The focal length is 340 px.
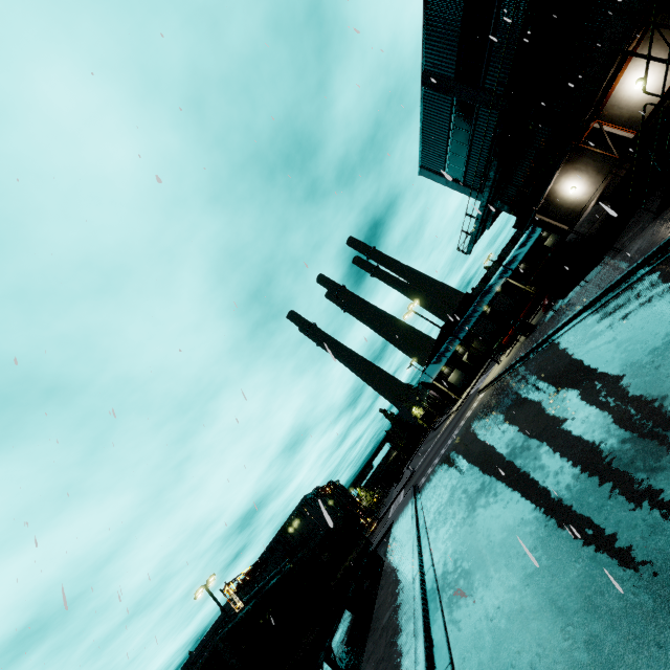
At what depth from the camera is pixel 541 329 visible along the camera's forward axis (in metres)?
20.3

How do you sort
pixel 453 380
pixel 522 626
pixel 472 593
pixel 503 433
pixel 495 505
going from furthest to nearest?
pixel 453 380, pixel 503 433, pixel 495 505, pixel 472 593, pixel 522 626

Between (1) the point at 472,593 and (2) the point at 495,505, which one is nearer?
(1) the point at 472,593

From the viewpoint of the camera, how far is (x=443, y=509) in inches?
568

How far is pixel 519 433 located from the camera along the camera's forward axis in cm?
1109

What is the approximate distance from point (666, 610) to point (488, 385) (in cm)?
2918

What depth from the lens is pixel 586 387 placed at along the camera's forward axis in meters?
8.26

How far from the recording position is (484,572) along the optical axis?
22.6 feet

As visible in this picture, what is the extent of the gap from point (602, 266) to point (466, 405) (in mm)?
27000

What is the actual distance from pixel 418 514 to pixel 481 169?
2475 centimetres

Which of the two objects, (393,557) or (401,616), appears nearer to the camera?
(401,616)

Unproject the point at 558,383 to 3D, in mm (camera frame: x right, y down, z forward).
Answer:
(7157, 1559, 10727)

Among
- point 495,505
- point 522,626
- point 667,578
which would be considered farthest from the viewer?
point 495,505

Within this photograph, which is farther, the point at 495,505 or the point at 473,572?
the point at 495,505

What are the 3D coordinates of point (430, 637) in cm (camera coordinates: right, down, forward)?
(199, 627, 695)

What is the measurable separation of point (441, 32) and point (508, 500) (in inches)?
962

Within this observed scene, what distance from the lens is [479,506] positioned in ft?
32.8

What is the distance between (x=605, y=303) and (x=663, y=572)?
1107cm

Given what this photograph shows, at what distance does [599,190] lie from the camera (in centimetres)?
2114

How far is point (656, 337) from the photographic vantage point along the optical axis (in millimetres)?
6574

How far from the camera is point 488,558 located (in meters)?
7.13

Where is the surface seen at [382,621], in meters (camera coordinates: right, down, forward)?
(1.49, 8.97, 10.50)

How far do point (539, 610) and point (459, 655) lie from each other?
2157 mm
